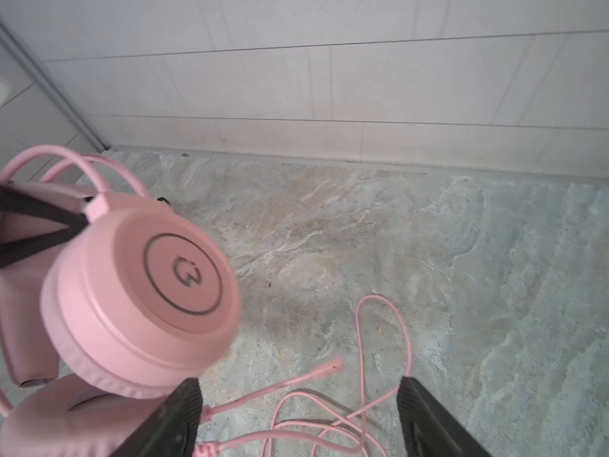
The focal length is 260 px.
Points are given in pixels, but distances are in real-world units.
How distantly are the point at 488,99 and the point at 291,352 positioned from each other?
478 mm

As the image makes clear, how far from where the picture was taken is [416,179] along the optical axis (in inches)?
19.82

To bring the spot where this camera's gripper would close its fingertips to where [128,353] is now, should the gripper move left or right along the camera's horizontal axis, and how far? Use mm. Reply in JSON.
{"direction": "left", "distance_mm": 72}

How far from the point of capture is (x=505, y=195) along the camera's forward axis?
458mm

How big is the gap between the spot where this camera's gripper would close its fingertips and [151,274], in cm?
8.8

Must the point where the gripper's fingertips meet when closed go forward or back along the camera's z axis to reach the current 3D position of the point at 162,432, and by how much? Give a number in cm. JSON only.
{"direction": "back", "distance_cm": 2.7}

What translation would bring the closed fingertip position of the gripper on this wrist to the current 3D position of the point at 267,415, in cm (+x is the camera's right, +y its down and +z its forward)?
(-4.4, 16.9, 22.5)

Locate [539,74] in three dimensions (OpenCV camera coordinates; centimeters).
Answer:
(33.3, -20.3, 39.0)

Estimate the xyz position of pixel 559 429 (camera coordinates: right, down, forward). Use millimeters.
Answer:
(282, 206, 277)

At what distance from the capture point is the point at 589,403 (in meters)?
0.287

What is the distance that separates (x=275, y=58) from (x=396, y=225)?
0.344 meters

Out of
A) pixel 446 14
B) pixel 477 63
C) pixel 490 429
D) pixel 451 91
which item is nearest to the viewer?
pixel 490 429

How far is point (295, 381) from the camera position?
331mm

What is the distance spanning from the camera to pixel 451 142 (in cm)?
49.6

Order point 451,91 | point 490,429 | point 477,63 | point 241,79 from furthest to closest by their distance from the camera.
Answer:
point 241,79
point 451,91
point 477,63
point 490,429

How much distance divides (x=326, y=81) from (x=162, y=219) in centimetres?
41.7

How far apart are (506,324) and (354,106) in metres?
0.404

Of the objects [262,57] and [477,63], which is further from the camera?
[262,57]

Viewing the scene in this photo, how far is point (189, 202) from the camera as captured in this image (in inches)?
21.72

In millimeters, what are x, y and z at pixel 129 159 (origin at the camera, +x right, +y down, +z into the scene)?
(-459, -168, 672)

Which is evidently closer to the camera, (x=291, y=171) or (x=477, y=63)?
(x=477, y=63)

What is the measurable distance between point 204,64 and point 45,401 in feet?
1.747

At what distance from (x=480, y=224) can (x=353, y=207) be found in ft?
0.681

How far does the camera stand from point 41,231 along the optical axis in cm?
21.7

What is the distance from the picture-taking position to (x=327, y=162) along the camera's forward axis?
22.15 inches

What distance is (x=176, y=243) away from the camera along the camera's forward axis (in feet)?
0.493

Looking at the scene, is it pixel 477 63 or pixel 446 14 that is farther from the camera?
pixel 477 63
